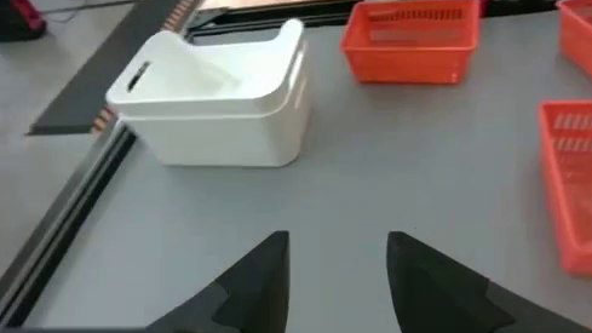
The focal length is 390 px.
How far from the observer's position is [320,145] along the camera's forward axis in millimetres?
441

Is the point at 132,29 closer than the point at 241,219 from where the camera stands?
No

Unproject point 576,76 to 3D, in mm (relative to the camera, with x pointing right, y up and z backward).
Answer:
(309, 99, -424)

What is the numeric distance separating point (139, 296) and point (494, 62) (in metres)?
0.468

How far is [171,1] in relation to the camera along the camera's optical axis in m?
2.859

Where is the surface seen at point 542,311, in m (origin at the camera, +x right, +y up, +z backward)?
(0.040, -0.023, -0.061)

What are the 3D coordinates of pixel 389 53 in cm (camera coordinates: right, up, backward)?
(10.7, 12.8, -44.9)

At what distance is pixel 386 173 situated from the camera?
15.54 inches

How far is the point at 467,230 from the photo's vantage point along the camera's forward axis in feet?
1.099

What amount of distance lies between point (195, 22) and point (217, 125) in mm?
357

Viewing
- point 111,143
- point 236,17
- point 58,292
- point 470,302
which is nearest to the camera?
point 470,302

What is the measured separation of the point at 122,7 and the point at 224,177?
305.3cm

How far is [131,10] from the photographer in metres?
2.926

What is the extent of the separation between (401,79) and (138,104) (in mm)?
299

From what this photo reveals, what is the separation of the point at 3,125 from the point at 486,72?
2.631m

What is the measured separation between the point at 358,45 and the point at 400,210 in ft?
0.819

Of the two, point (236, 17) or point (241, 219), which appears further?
point (236, 17)

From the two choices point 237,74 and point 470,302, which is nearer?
point 470,302

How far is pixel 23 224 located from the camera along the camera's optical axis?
170.1cm

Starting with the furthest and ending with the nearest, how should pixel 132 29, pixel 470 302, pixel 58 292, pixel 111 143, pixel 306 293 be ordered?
pixel 132 29 → pixel 111 143 → pixel 58 292 → pixel 306 293 → pixel 470 302

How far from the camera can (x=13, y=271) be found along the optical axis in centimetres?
40.7

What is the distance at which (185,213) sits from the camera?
1.368 ft

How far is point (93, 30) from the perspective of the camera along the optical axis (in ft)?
9.276
